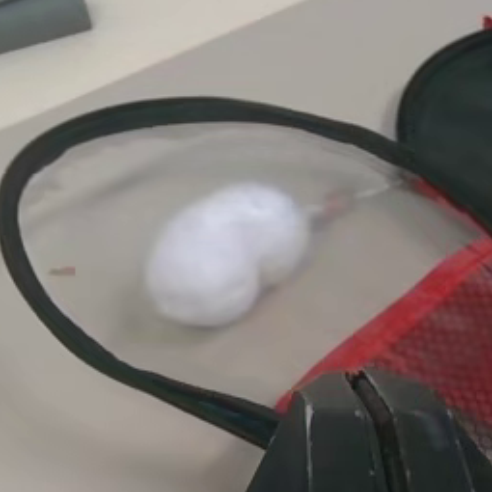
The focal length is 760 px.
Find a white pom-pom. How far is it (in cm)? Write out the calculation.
Pixel: (238, 242)
Edge pixels: (157, 309), (289, 196)
Apparent size = √((289 - 157)² + (309 - 196)²) = 174 px
True size ≈ 6.1 cm
Distance from the camera = focal length × true size / apparent size = 760 × 6.1 / 174 = 26.6 cm
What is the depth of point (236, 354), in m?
0.25
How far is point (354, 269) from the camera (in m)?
0.27
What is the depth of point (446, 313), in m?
0.24
